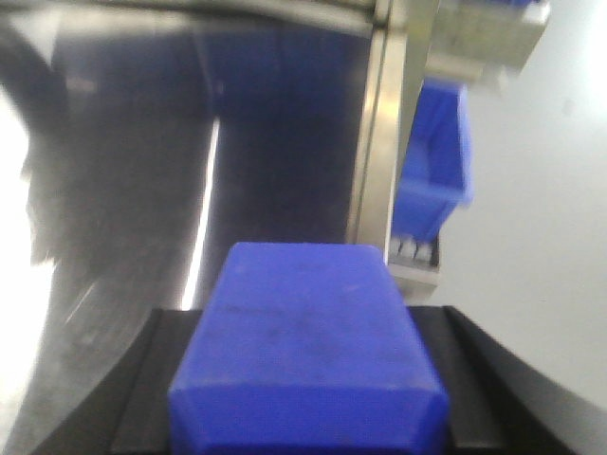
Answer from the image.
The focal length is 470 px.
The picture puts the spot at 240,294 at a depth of 0.10 m.
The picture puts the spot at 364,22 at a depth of 0.51 m.
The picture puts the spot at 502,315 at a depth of 1.15 m.
